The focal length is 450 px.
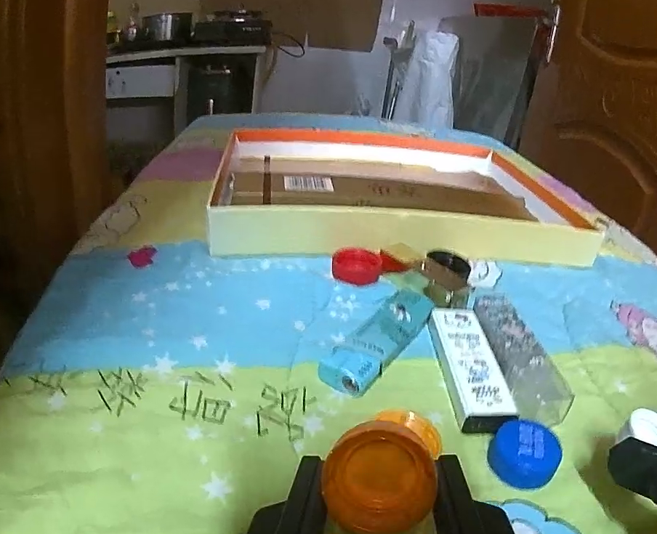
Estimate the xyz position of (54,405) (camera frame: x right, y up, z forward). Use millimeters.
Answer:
(-120, -52, 159)

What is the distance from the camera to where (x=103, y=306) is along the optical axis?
0.731ft

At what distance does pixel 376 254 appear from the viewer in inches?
10.85

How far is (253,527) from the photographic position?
83mm

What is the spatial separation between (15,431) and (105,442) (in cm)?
4.6

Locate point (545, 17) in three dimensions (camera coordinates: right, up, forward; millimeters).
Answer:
(574, 751, 1026)

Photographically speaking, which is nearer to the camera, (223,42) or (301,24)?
(223,42)

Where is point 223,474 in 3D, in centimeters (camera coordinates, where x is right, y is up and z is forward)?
(-3.9, -7.1, 14.2)

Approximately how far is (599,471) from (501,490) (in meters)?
0.05

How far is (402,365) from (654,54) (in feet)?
2.88

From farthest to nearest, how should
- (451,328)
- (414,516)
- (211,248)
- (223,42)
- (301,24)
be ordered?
1. (301,24)
2. (223,42)
3. (211,248)
4. (451,328)
5. (414,516)

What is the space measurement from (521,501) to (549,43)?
1.30 m

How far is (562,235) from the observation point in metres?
0.30

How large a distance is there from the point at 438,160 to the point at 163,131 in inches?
67.53

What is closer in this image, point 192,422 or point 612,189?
point 192,422

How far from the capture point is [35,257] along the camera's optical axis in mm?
247

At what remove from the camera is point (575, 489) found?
141mm

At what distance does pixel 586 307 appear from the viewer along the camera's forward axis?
26.5cm

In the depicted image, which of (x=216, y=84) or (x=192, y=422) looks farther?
(x=216, y=84)

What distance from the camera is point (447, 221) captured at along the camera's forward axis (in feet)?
0.94

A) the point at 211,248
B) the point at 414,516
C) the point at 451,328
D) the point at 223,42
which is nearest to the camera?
the point at 414,516

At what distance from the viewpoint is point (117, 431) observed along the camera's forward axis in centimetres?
15.2

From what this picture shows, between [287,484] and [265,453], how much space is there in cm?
1.6
